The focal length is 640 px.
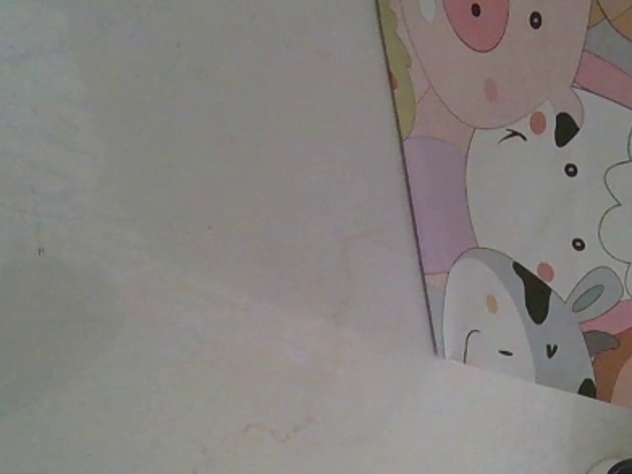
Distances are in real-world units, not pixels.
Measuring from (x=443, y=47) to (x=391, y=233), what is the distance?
0.180 feet

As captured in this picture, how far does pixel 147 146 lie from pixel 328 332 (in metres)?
0.071

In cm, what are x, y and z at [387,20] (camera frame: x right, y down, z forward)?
(2.1, -6.1, 18.4)

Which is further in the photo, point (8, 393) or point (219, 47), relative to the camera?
point (219, 47)

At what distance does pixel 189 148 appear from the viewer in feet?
0.508

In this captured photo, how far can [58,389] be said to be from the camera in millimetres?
142

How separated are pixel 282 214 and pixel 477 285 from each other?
6.2 cm

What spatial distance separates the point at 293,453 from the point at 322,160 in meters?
0.082

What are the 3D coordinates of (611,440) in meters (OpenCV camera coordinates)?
(0.138, 0.095, 0.277)

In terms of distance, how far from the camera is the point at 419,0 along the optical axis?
0.567 feet

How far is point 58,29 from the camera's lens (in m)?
0.138

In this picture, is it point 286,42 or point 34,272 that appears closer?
point 34,272

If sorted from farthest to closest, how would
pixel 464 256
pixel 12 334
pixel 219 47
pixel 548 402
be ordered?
1. pixel 548 402
2. pixel 464 256
3. pixel 219 47
4. pixel 12 334

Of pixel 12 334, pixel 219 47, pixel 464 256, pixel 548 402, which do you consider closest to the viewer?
pixel 12 334

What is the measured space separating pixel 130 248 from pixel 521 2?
0.106m

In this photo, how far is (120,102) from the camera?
14.6cm

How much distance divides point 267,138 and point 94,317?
6.0 centimetres

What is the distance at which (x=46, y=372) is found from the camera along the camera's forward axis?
0.140 m

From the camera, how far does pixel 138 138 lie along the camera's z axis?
0.486 feet

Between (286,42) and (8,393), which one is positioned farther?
(286,42)

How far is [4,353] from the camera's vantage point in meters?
0.136

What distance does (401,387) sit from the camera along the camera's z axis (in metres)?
0.200

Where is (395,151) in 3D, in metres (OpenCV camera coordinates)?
(0.024, -0.025, 0.191)
